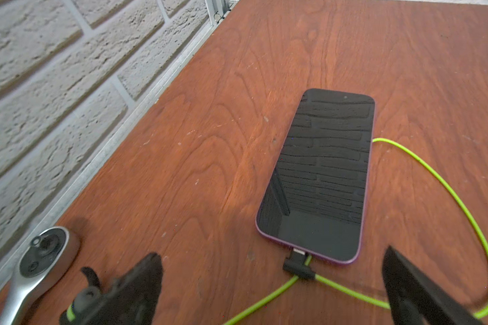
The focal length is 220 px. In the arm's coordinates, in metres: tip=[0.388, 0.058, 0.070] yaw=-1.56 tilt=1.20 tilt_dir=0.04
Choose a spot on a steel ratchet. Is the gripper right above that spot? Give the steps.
Steel ratchet: pixel (42, 257)
Where the gripper would land: (281, 285)
Gap right in the image ≈ -0.158 m
Gap up in the image ≈ 0.015 m
Image right, in the arm's axes = (cos(yaw), sin(yaw)) = (cos(-1.56), sin(-1.56)) = (0.011, -1.000)
Image up, in the arm's axes = (-sin(yaw), cos(yaw)) = (1.000, 0.011)
Move = gap right × image right + gap up × image up = -0.158 × (0.011, -1.000) + 0.015 × (1.000, 0.011) = (0.013, 0.158) m
New position = tip + move = (0.388, 0.058) + (0.013, 0.158) = (0.401, 0.216) m
Distance to move = √(0.013² + 0.158²) = 0.159 m
Lined up (within 0.02 m)? 0.159 ≥ 0.02, so no
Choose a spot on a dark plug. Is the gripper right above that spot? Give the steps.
Dark plug: pixel (300, 266)
Where the gripper would land: (281, 285)
Gap right in the image ≈ 0.013 m
Gap up in the image ≈ 0.009 m
Image right, in the arm's axes = (cos(yaw), sin(yaw)) = (cos(-1.56), sin(-1.56)) = (0.011, -1.000)
Image up, in the arm's axes = (-sin(yaw), cos(yaw)) = (1.000, 0.011)
Move = gap right × image right + gap up × image up = 0.013 × (0.011, -1.000) + 0.009 × (1.000, 0.011) = (0.009, -0.013) m
New position = tip + move = (0.388, 0.058) + (0.009, -0.013) = (0.397, 0.045) m
Distance to move = √(0.009² + (-0.013)²) = 0.016 m
Lined up (within 0.02 m)? 0.016 < 0.02, so yes
